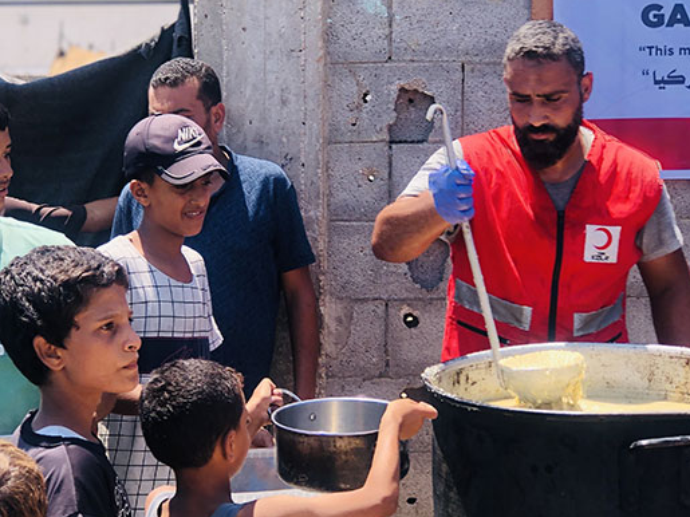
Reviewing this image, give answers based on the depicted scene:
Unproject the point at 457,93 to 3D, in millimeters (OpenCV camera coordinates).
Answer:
(421, -619, 4288)

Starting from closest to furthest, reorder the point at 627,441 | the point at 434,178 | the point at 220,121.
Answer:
the point at 627,441 → the point at 434,178 → the point at 220,121

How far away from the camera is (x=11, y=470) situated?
1940 millimetres

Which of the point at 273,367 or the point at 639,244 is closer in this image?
the point at 639,244

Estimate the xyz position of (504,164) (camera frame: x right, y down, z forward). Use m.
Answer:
(0.45, -0.27, 3.24)

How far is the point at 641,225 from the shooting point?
10.5ft

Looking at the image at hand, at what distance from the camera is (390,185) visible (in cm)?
430

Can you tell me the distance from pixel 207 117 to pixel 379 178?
0.80m

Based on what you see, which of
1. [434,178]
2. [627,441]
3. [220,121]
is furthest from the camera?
[220,121]

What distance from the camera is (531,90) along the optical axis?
3.16 m

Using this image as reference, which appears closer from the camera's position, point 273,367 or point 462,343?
point 462,343

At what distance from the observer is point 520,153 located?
128 inches

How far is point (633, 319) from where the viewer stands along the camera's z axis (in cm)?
434

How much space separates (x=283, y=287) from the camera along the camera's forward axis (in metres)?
4.09

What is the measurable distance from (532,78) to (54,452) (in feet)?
5.60

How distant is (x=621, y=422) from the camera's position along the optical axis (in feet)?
6.81

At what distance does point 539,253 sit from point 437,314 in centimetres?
120

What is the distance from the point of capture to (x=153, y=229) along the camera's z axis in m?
3.05

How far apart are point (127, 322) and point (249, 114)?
1.93 metres

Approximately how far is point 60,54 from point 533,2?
838 inches

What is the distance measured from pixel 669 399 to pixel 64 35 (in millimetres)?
23924

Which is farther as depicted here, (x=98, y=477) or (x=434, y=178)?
(x=434, y=178)

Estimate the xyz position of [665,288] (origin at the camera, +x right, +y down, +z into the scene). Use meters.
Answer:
(0.90, 0.09, 3.25)
